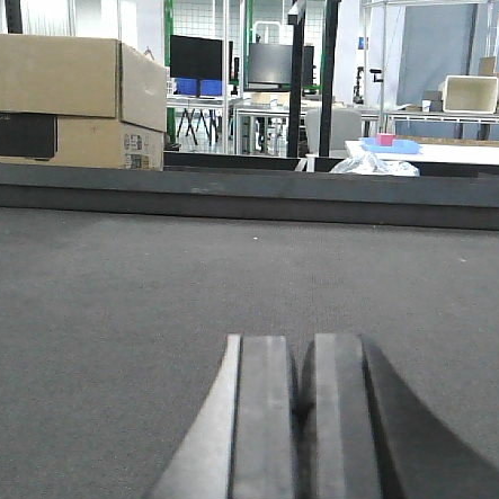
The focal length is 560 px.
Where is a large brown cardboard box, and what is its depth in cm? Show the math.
Location: (99, 91)
Endpoints: (47, 162), (53, 37)
Size in the image = √((53 - 47)² + (162 - 37)²) = 125 px
Actual size ≈ 20.4 cm
Depth = focal length · actual size / size in the image = 560 · 20.4 / 125 = 91.4 cm
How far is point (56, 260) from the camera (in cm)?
70.5
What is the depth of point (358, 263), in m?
0.738
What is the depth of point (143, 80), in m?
1.007
